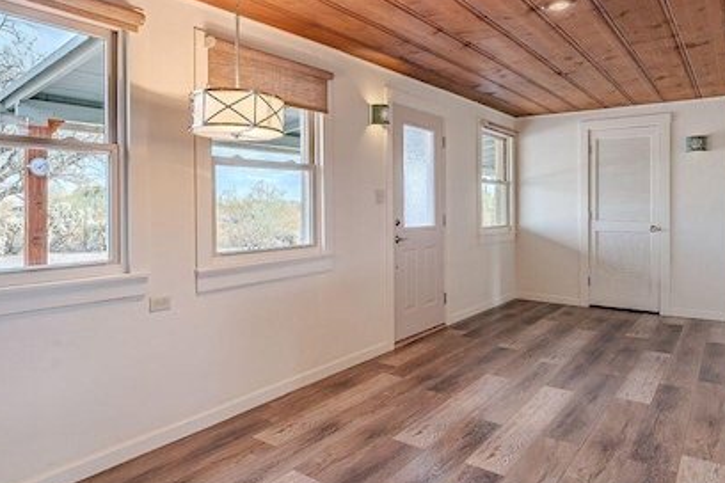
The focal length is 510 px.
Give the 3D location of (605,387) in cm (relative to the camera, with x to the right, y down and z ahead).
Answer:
(154, 92, 338)

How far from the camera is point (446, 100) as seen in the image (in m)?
4.81

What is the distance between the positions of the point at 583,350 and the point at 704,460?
1.72 metres

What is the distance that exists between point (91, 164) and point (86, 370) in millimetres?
916

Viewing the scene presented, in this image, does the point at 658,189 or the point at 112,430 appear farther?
the point at 658,189

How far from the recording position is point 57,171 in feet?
7.07

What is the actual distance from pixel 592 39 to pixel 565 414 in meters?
2.30

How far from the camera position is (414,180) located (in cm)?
448

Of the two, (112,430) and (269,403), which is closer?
(112,430)

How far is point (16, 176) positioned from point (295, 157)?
1.63 metres

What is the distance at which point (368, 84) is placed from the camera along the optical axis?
12.5 ft

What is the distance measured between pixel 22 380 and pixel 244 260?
120cm

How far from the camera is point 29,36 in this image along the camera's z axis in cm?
204

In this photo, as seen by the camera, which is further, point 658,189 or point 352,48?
point 658,189

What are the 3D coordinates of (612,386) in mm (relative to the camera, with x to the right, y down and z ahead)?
(1602, 918, 3404)

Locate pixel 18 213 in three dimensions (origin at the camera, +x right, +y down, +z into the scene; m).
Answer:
(-1.42, -0.12, 2.06)

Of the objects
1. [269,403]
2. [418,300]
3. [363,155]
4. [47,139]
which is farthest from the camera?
[418,300]

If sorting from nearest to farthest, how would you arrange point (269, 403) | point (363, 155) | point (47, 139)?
point (47, 139), point (269, 403), point (363, 155)

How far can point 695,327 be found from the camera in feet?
16.2

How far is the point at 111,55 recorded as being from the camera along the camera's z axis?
229 cm

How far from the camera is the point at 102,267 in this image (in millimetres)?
2310

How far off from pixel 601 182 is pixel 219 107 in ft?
16.1

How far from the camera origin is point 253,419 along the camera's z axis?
2.90 m
